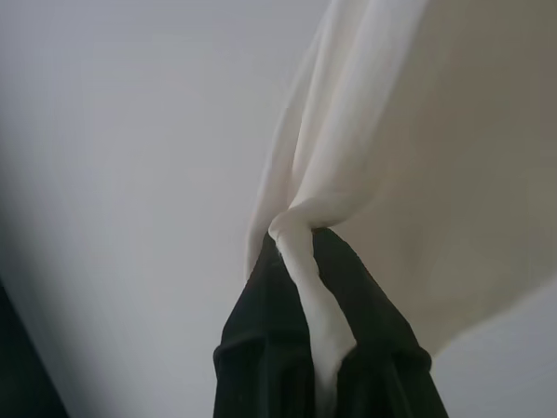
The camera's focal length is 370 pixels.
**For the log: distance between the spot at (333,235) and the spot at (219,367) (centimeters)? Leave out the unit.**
3.3

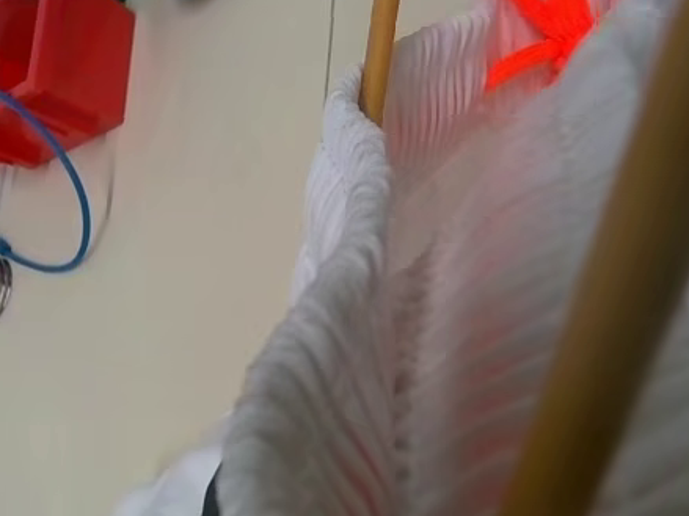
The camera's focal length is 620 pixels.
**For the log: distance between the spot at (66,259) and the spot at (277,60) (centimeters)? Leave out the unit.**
22.9

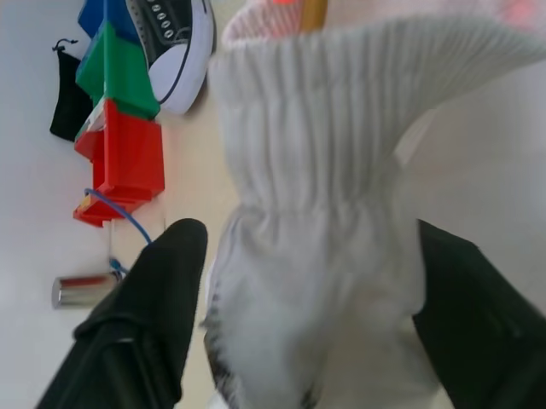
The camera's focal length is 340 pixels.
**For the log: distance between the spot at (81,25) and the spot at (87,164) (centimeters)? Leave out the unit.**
23.7

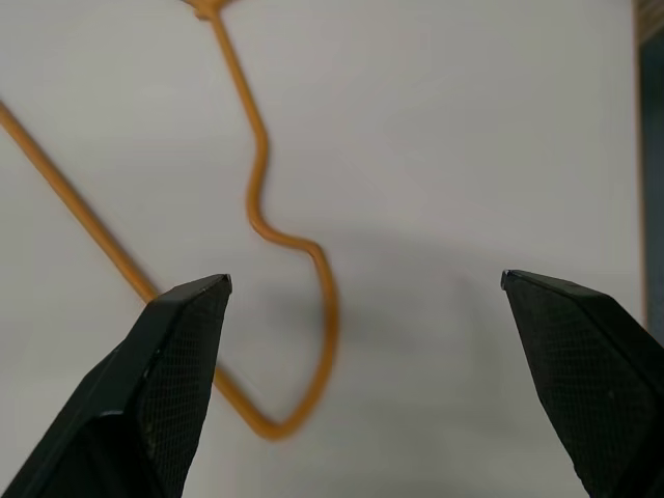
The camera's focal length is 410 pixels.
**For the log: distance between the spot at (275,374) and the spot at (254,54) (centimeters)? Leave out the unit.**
11.5

